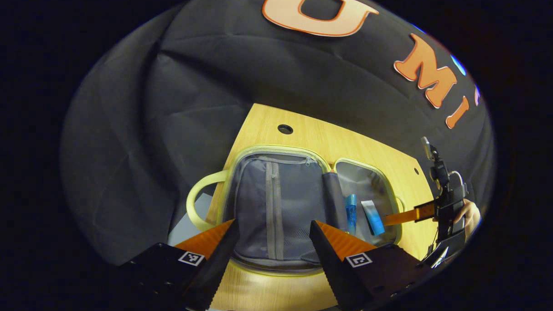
[INFO] camera-to-spot at pixel (x=256, y=77) distance: 46.4 cm
[INFO] depth of the spot at pixel (x=344, y=168): 40.4 cm
[INFO] farther target (the spot at pixel (x=232, y=189), the spot at pixel (x=342, y=116)): the spot at pixel (x=342, y=116)
[INFO] measured depth of the spot at pixel (x=378, y=240): 26.9 cm
[INFO] 3D dist the spot at pixel (x=344, y=168) to the spot at pixel (x=232, y=189): 32.1 cm
[INFO] the spot at pixel (x=274, y=260) vs the spot at pixel (x=182, y=104) nearer camera: the spot at pixel (x=274, y=260)
[INFO] the spot at pixel (x=378, y=240)–the spot at pixel (x=274, y=260) distance: 30.8 cm
